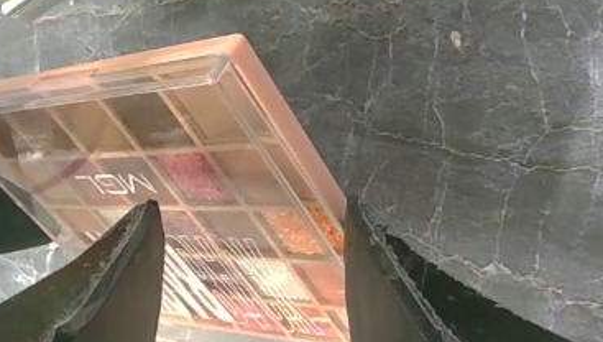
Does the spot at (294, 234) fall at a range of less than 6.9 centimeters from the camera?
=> Nope.
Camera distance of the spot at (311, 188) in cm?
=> Roughly 14.3 centimeters.
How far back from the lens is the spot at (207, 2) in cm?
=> Roughly 26.2 centimeters.
